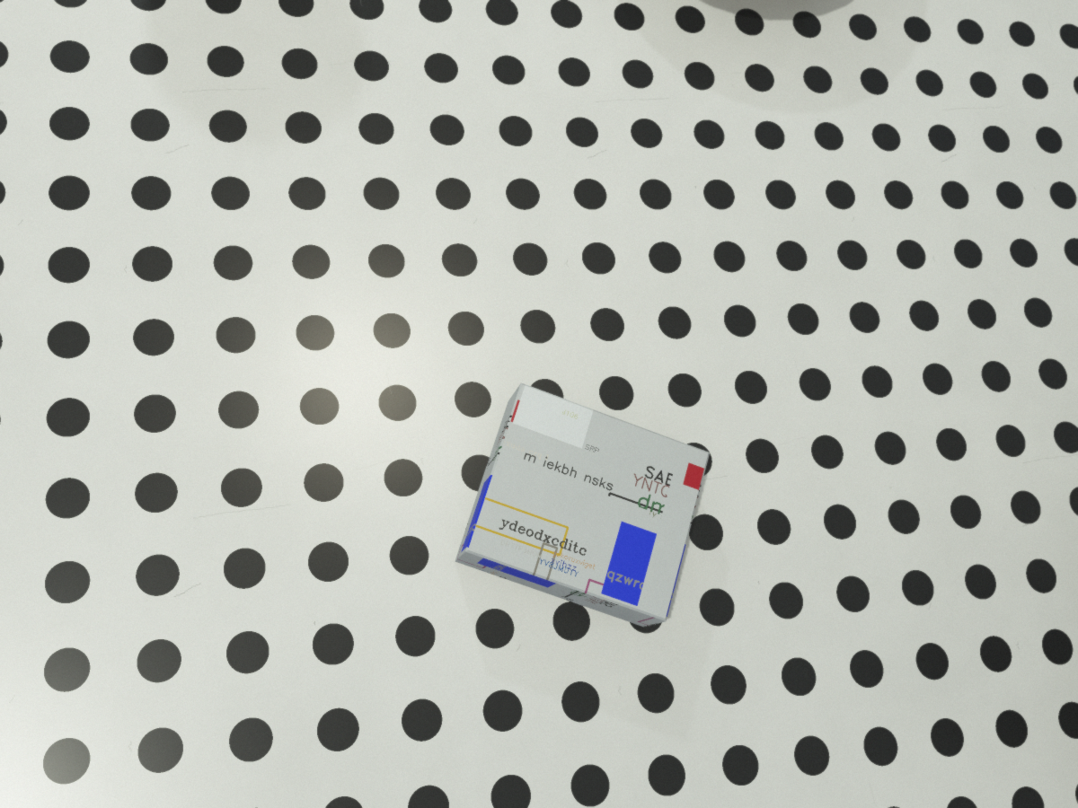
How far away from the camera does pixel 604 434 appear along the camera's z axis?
434 mm

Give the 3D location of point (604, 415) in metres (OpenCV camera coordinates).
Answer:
(0.026, 0.005, 0.437)

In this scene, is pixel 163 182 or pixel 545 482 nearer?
pixel 545 482

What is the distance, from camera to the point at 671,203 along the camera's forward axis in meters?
0.504

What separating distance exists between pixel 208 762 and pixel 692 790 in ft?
0.614

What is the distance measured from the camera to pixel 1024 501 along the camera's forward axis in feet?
1.647

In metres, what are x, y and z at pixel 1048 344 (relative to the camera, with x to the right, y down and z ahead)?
(0.250, -0.029, 0.530)

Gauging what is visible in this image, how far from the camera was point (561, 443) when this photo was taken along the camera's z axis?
0.429m

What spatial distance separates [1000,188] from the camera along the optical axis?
0.550 metres

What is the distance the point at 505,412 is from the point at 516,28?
19.1 centimetres

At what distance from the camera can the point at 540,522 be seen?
418 millimetres

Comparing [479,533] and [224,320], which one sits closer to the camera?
[479,533]

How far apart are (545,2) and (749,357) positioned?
0.198m

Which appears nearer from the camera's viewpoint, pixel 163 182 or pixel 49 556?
pixel 49 556

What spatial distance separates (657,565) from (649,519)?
0.018m

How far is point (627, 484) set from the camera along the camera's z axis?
431mm

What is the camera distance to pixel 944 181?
0.543 meters

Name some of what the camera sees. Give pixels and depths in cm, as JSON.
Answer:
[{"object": "box", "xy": [585, 507], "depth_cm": 42.4}]
